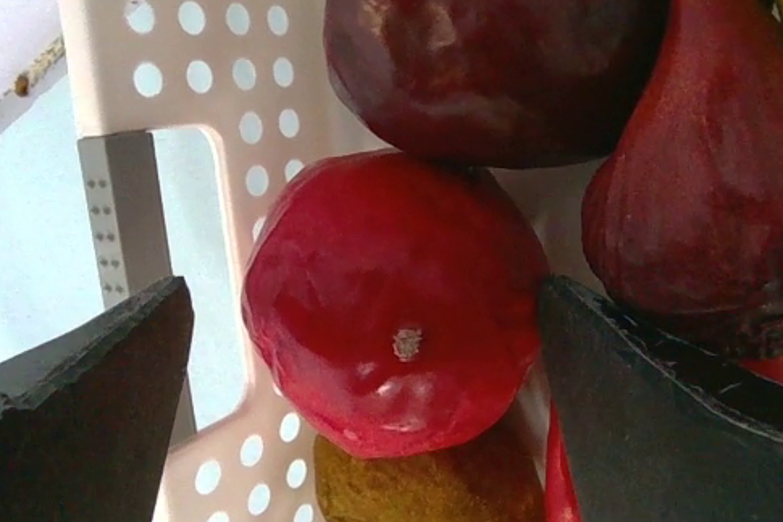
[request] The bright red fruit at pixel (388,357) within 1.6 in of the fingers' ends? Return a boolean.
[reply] true
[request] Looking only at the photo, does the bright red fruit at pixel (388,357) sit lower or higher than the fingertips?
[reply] lower
